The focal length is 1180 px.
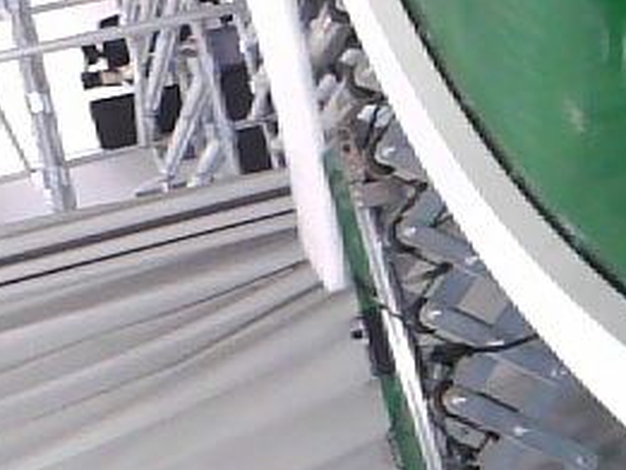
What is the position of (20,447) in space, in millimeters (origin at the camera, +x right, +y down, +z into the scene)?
(-495, 358, 2042)

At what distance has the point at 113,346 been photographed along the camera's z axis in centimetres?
221.2

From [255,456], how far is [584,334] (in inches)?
49.89

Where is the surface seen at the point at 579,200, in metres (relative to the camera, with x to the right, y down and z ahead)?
(0.187, -0.025, 0.833)

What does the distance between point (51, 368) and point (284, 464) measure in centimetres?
49.9

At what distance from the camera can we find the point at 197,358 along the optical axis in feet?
7.054

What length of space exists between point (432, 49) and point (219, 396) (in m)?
1.135

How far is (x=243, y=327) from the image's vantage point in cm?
219.2

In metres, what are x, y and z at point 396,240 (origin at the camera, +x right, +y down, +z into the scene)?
(0.111, 0.008, 1.561)

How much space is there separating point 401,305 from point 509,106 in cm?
57.4

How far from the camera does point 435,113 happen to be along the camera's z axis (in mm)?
1031

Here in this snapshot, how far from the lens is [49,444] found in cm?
203.4

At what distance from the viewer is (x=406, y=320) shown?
142.3cm

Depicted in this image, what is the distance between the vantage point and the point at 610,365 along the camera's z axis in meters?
0.742

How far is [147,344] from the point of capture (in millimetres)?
2208

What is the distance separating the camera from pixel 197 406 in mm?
2072
